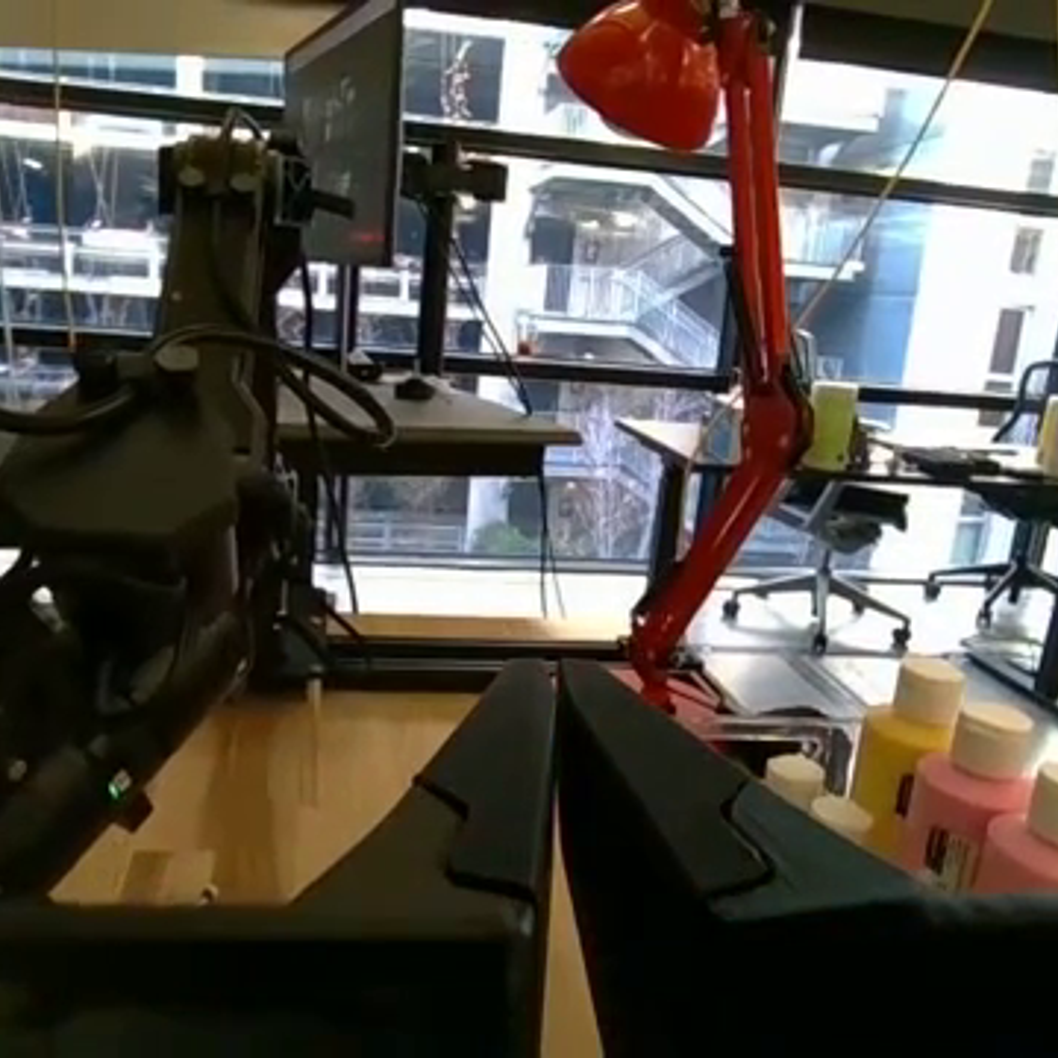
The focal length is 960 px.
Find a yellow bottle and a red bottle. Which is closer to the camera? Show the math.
Yellow bottle: at (909, 730), depth ≈ 42.1 cm
Red bottle: at (968, 780), depth ≈ 37.7 cm
Compare the depths: 37.7 < 42.1
Closer to the camera: red bottle
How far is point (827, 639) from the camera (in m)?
3.40
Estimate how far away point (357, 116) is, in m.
1.27
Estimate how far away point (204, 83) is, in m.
3.29
